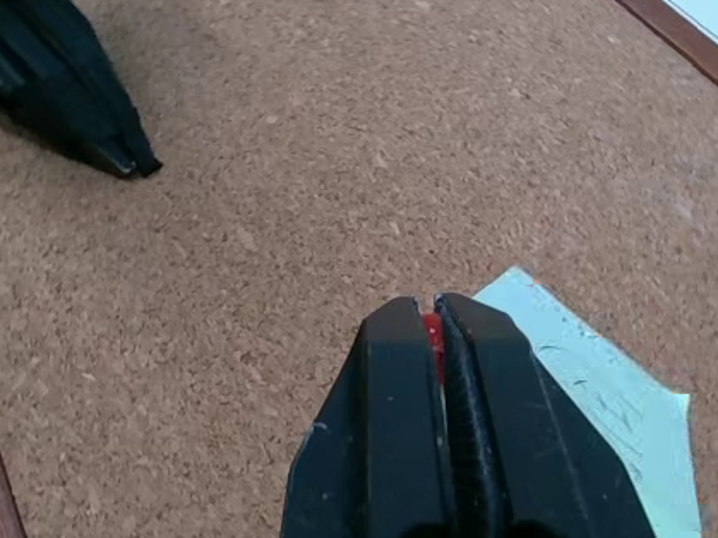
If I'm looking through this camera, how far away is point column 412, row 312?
Around 8.9 cm.
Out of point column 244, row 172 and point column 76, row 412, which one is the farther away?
point column 244, row 172
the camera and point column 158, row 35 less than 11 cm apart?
No.
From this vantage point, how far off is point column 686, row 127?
Approximately 23.1 cm.
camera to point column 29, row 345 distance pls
Maybe 15.4 cm.
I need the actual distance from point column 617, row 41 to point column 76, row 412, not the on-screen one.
22.7 cm
